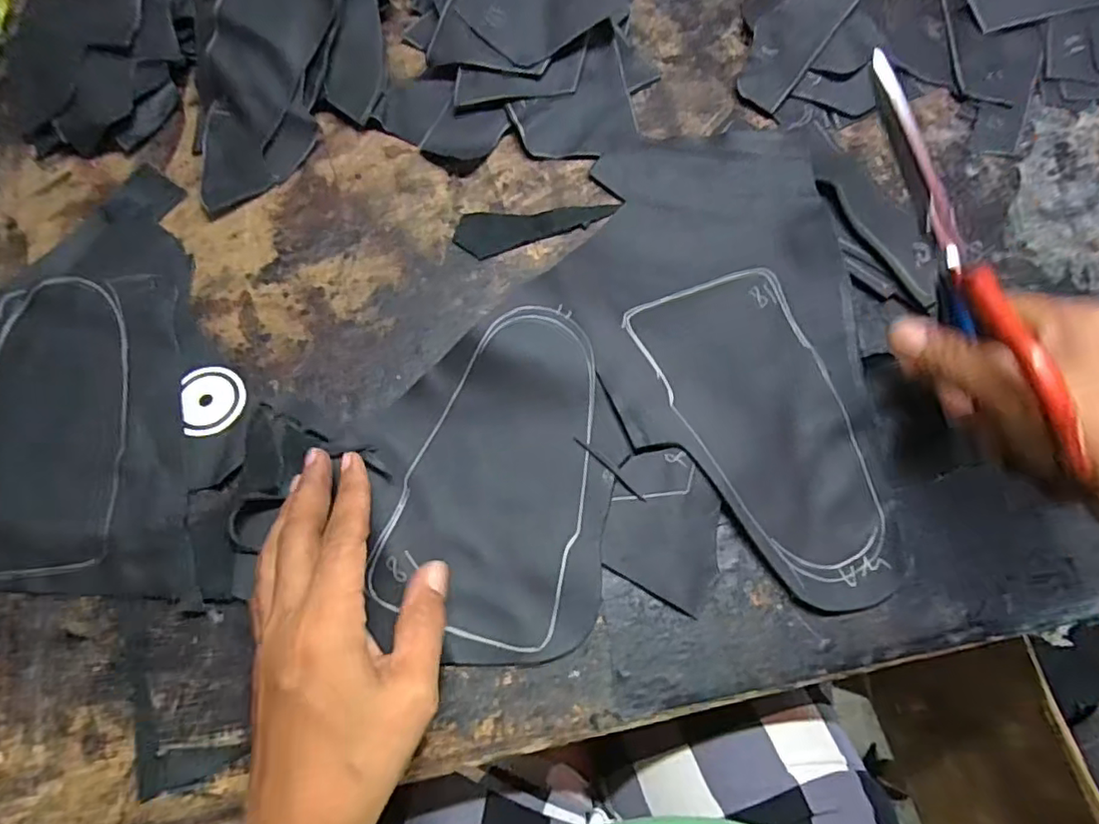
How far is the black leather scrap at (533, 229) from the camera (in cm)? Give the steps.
Edges: (457, 223), (614, 213)
Real span ≈ 9.4 cm
Apparent span = √((614 - 457)² + (223 - 213)²) = 157 px
Focal length ≈ 600 px
Distance from the camera = focal length · real span / apparent span = 600 · 9.4 / 157 = 35.9 cm
